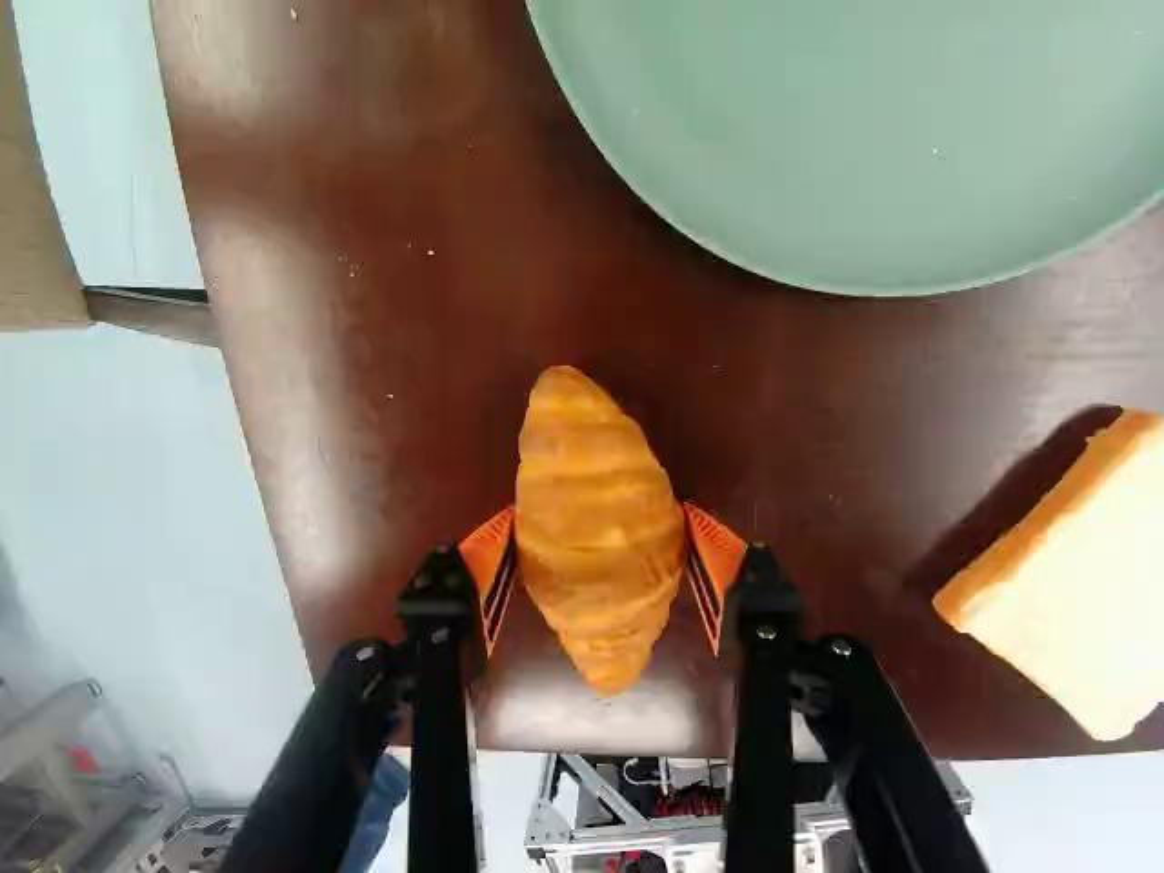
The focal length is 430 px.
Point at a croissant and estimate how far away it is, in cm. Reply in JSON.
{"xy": [595, 517], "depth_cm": 14.8}
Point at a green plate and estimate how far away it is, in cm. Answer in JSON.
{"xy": [850, 146], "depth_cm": 14.1}
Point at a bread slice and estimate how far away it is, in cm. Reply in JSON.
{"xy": [1061, 599], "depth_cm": 17.0}
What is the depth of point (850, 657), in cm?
11.4
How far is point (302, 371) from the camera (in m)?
0.18
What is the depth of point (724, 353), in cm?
17.0
